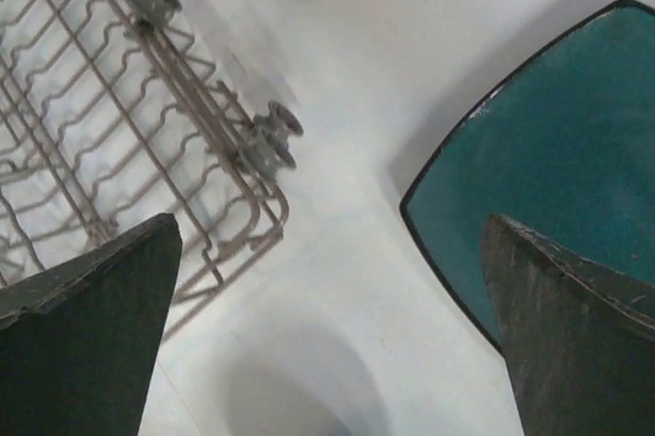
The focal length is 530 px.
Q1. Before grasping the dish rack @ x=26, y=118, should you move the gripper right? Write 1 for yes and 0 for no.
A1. 0

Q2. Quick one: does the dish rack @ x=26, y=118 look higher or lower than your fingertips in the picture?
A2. higher

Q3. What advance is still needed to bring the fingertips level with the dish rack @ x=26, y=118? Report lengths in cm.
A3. 23.2

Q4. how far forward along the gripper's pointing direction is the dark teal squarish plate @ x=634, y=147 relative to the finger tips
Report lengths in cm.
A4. 9.8

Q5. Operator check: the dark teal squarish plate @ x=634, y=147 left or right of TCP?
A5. right

